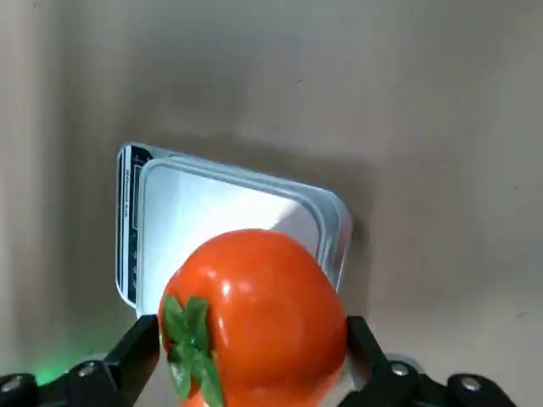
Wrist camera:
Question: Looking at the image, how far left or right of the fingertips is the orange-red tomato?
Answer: right by 11 millimeters

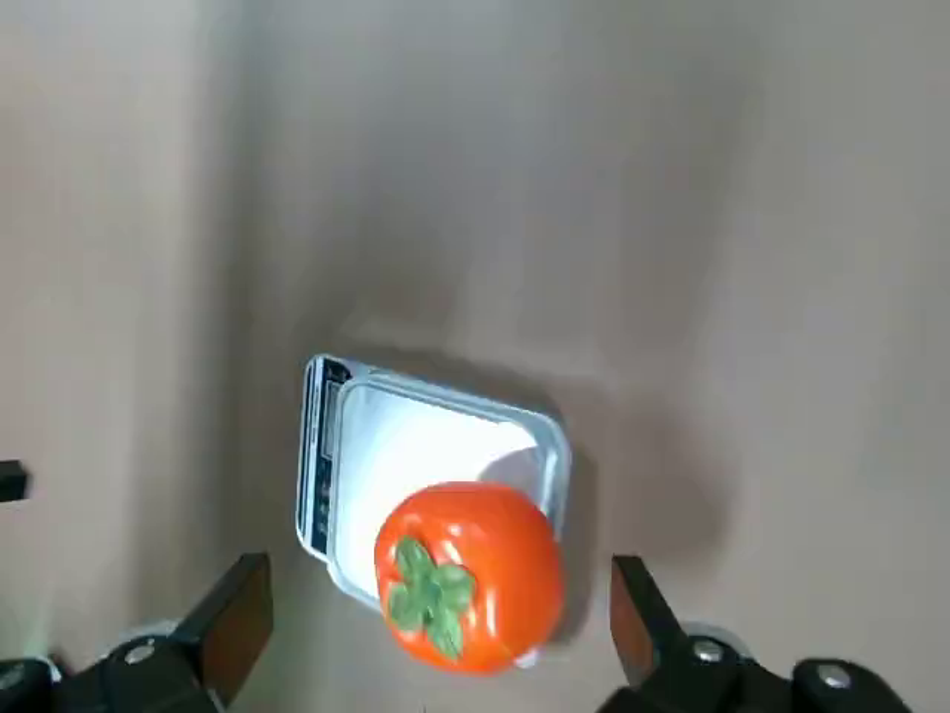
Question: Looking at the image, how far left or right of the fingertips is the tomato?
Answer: right by 5 millimeters

